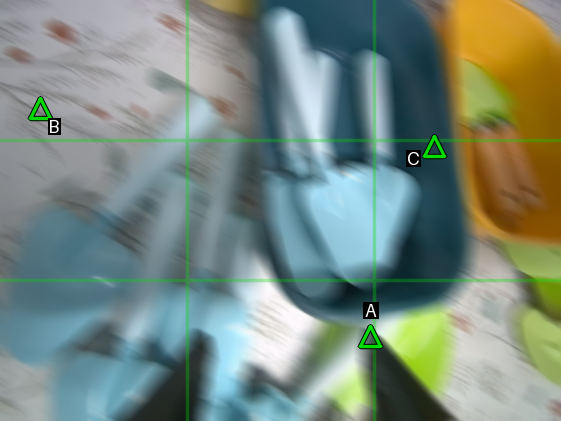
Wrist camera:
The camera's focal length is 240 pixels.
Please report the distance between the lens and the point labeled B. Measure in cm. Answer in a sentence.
The point labeled B lies at roughly 17.3 cm from the camera.

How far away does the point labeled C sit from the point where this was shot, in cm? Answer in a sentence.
The point labeled C lies at roughly 20.8 cm from the camera.

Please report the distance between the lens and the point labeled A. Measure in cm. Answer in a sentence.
The distance from the camera to the point labeled A is 9.0 cm.

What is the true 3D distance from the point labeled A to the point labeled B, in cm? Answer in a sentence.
Going straight from the point labeled A to the point labeled B covers 25.0 cm.

